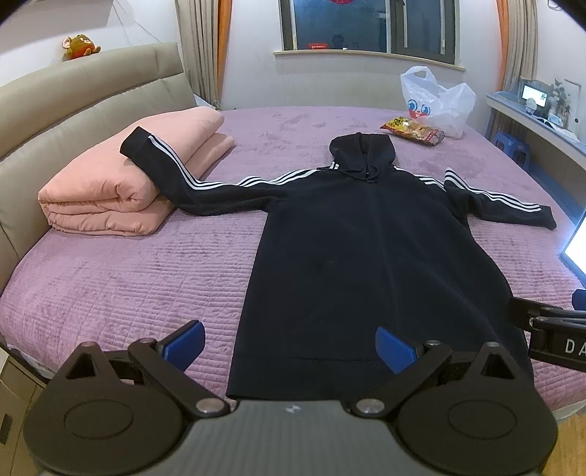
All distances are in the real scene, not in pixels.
Between the point at (369, 271) and the point at (479, 130), the distance is 2517 millimetres.
Between the point at (77, 220) and the point at (479, 130), the lens is nearest to the point at (77, 220).
The point at (204, 281) is at a depth of 492 millimetres.
Between the point at (475, 175) and the point at (427, 77), the one closer to the camera is the point at (475, 175).
From where the picture was taken, the point at (369, 271) is about 468 millimetres away.
The estimated depth of the point at (240, 38) from the camera is 1732 millimetres.
